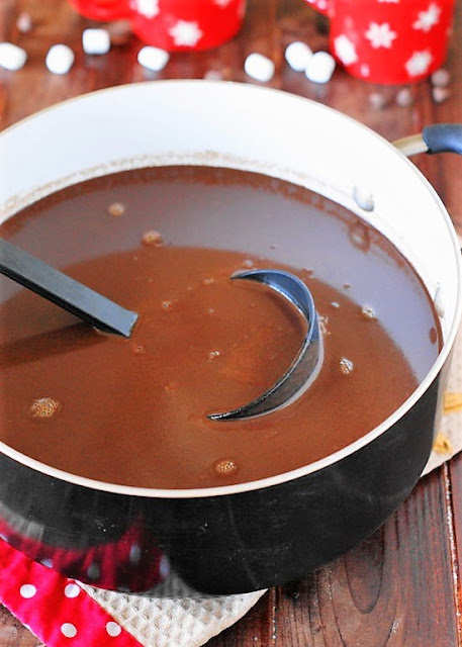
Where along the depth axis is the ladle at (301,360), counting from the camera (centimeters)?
81.4 cm.
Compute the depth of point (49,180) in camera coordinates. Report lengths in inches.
37.4 in.
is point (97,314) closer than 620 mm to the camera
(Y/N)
N.
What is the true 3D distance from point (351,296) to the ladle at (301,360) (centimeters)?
8.3 cm.
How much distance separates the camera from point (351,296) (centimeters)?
88.3 cm.
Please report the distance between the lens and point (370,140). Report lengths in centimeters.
89.3 cm.
